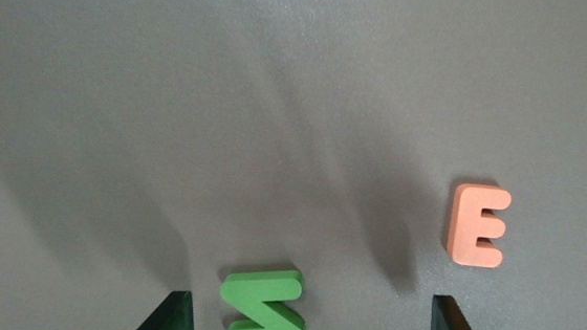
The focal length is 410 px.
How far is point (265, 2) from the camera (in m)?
0.153
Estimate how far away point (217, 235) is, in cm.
16.4
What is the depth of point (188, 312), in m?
0.146
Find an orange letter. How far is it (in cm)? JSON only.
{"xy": [472, 247], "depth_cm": 15.9}
